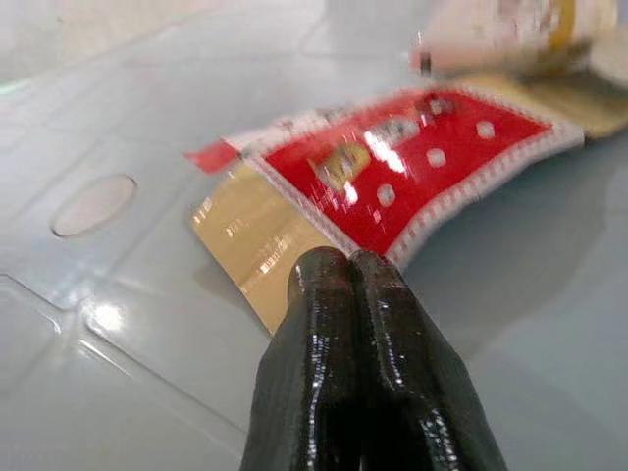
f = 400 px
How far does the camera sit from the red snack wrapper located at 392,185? The red snack wrapper located at 392,185 is at a depth of 12.6 centimetres.
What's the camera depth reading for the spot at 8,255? From the viewpoint of this photo, the spot at 8,255 is 20.2 centimetres away.
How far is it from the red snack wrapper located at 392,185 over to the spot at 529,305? In the real scene, the red snack wrapper located at 392,185 and the spot at 529,305 are separated by 5.2 centimetres, point to point.
